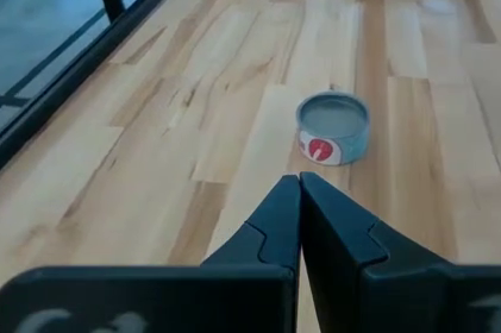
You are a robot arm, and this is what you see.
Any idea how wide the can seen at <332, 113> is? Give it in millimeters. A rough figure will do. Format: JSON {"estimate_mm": 59}
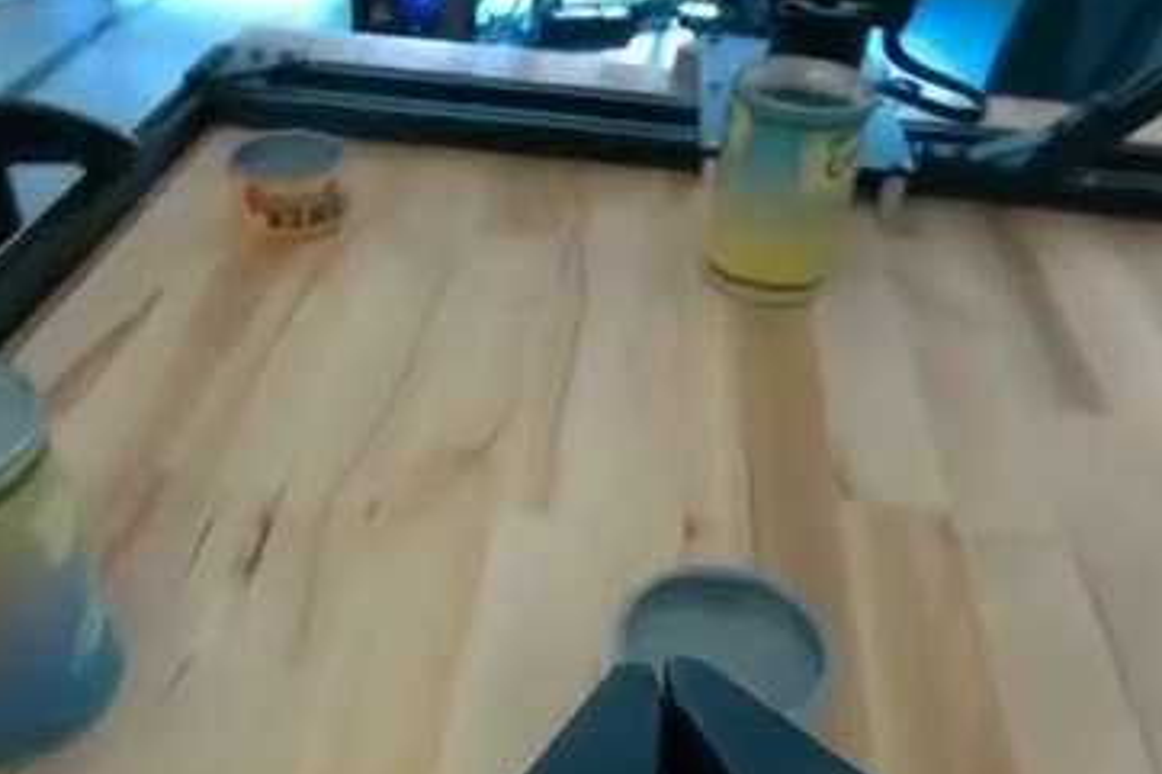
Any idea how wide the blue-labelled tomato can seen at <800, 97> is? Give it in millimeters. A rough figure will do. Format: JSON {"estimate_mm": 63}
